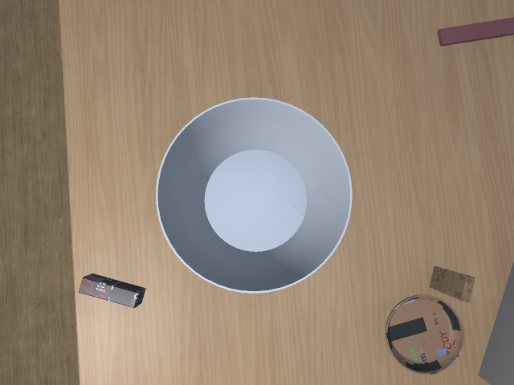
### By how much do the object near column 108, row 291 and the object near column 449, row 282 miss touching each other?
Around 25.6 centimetres

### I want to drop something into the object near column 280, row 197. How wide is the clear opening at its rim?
Around 12.0 centimetres

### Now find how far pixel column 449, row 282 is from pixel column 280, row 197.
Around 15.6 centimetres

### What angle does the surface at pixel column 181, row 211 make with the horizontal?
Around 82 degrees

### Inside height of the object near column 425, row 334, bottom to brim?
Around 1.1 centimetres

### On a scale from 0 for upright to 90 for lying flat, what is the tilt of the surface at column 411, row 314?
Around 90 degrees

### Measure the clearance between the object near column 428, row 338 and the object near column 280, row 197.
Around 10.0 centimetres

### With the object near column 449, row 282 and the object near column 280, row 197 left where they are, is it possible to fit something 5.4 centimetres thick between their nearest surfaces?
Yes

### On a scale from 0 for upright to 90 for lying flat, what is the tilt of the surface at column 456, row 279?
Around 0 degrees

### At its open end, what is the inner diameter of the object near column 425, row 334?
Around 6.5 centimetres

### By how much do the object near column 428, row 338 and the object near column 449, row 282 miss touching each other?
Around 0.6 centimetres

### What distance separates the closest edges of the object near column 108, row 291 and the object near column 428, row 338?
Around 21.4 centimetres

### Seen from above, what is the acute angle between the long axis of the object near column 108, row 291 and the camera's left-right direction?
Around 15 degrees

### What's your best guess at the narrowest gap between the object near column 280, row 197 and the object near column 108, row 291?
Around 7.3 centimetres

